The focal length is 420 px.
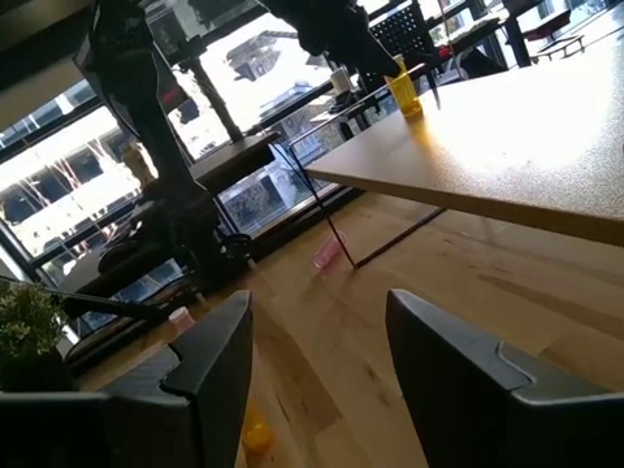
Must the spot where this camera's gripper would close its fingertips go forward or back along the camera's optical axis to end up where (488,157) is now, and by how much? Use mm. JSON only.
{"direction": "forward", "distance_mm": 149}

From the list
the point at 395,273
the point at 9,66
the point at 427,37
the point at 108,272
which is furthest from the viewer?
the point at 9,66

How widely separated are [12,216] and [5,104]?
840mm

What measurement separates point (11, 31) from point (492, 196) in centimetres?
370.7

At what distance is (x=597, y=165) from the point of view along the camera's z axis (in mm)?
192

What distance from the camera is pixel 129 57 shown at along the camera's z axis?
586 millimetres

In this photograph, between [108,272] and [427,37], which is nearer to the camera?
[108,272]

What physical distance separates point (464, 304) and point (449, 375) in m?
0.334

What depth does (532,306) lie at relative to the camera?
0.349 meters

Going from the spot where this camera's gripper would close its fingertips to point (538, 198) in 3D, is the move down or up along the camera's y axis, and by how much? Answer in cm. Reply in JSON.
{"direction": "up", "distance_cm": 3.4}

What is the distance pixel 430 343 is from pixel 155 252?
3.496 feet

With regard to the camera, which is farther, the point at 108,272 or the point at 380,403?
the point at 108,272

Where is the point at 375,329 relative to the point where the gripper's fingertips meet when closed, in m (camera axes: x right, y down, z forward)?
(0.057, 0.075, 0.309)

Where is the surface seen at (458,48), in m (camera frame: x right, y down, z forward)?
(0.891, -1.135, 2.634)

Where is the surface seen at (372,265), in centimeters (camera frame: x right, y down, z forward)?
(7.5, 4.0, 53.7)

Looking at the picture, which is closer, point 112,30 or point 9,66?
point 112,30

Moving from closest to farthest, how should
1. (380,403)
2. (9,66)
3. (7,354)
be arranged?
(380,403), (7,354), (9,66)

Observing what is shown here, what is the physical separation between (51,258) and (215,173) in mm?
2929

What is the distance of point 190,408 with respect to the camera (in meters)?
0.055

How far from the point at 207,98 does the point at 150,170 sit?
923mm

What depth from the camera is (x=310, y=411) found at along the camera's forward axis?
360mm

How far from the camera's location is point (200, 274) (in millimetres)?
732

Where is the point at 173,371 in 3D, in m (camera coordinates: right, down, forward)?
(-0.021, 0.021, 0.063)

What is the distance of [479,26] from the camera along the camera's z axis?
2627 millimetres

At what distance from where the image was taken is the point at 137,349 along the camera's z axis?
0.688 m

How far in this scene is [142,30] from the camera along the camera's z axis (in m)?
0.588

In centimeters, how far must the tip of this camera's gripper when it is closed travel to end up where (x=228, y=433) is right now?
4.2
